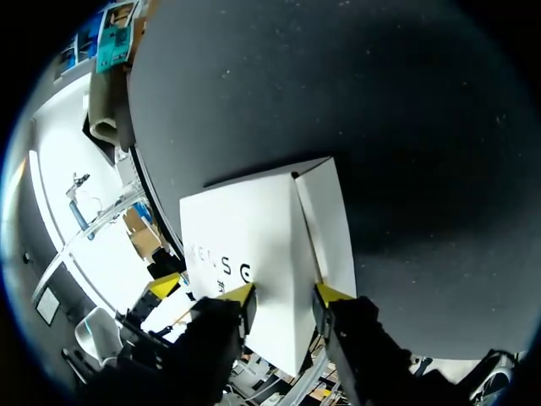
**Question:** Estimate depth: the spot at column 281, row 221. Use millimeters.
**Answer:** The distance from the camera to the spot at column 281, row 221 is 94 mm.

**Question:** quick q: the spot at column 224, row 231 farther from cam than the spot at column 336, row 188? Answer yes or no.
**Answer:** Yes.

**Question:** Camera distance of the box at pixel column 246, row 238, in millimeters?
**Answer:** The distance between the lens and the box at pixel column 246, row 238 is 115 mm.

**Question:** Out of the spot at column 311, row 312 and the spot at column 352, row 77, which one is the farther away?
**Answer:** Comparing the spot at column 352, row 77 and the spot at column 311, row 312, the more distant object is the spot at column 311, row 312.

